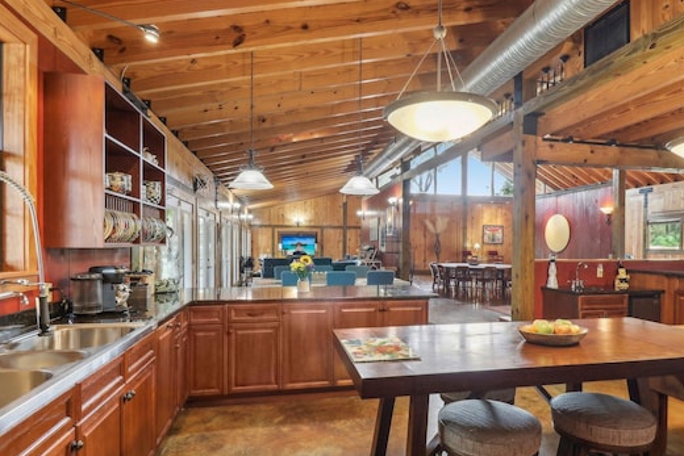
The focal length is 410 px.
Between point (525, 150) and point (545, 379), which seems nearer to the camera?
point (545, 379)

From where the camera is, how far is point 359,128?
5.96 meters

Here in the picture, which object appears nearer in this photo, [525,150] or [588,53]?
[588,53]

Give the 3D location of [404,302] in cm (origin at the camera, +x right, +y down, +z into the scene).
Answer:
(55, 66, 353)

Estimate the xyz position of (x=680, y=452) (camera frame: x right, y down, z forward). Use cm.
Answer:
(214, 142, 245)

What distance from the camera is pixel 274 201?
14.1m

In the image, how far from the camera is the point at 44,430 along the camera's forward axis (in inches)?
50.8

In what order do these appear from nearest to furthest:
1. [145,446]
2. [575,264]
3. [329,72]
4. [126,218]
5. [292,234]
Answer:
[145,446]
[126,218]
[329,72]
[575,264]
[292,234]

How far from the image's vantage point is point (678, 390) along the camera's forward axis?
2266 mm

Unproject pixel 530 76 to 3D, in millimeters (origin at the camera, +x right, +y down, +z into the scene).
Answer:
(2049, -1637, 4345)

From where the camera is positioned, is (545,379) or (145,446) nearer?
(545,379)

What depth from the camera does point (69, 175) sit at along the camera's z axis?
2.26m

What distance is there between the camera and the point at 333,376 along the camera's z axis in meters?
3.38

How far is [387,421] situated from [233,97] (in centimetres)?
317

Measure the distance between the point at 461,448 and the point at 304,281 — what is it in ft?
7.73

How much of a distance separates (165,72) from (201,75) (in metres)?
0.28

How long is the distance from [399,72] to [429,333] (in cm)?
296

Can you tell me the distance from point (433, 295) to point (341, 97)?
2.38 meters

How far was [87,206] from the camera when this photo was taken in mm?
2282

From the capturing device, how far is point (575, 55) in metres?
3.99

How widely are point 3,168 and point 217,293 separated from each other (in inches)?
72.7

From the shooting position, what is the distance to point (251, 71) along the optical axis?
3.48 meters

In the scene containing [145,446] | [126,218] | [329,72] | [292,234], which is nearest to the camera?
[145,446]
